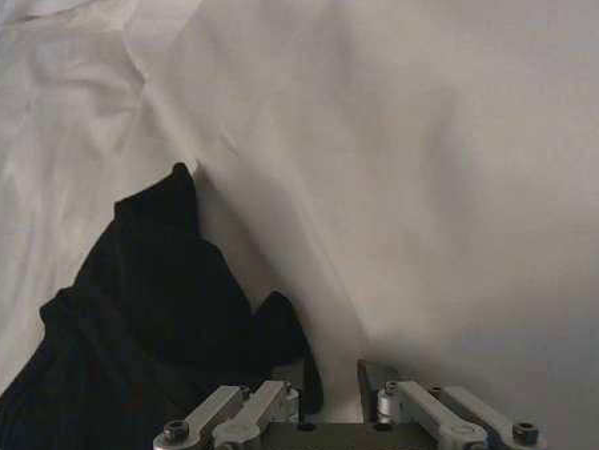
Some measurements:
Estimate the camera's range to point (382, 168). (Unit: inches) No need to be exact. 10 in.
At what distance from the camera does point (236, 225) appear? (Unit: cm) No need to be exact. 30 cm.
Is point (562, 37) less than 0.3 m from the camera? Yes.
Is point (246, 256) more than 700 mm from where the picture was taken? No.
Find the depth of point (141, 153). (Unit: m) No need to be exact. 0.39 m.
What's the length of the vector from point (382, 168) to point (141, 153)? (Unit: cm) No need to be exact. 21 cm.
